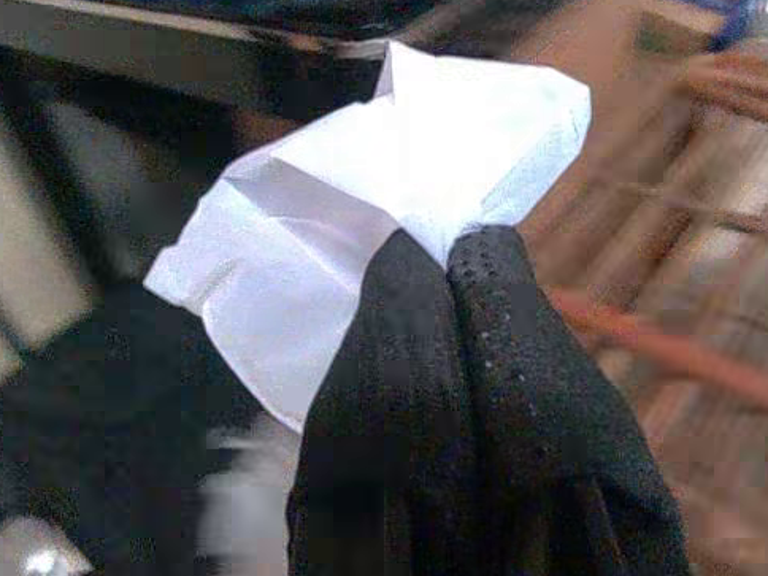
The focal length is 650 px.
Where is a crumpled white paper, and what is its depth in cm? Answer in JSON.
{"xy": [384, 200], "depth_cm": 9.1}
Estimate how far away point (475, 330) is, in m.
0.07
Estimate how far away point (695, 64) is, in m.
0.72
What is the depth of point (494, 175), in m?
0.10
